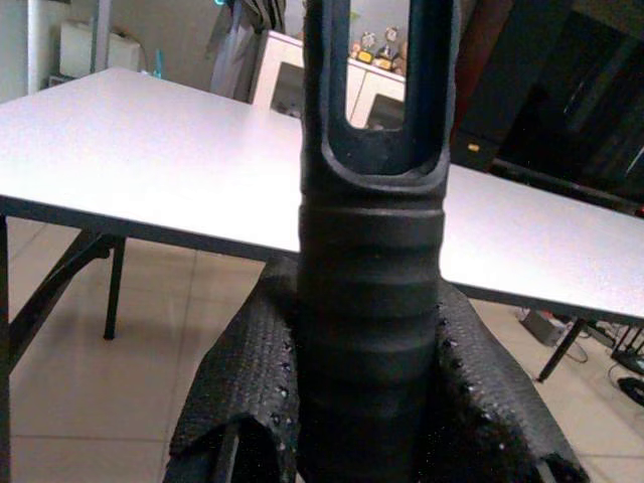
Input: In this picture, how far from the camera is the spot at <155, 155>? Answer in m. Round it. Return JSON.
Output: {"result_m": 0.48}
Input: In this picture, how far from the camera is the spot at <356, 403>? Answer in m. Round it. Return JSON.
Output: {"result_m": 0.06}
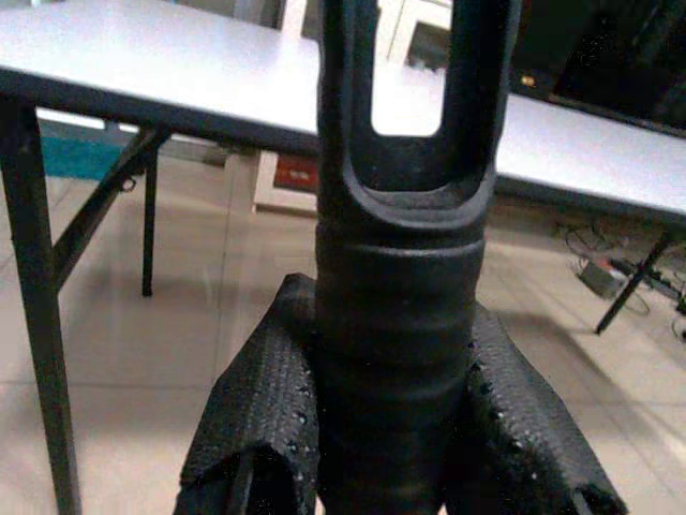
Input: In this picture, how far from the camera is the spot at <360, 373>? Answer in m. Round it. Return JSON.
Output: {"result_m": 0.06}
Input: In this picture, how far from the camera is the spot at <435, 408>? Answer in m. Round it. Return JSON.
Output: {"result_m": 0.06}
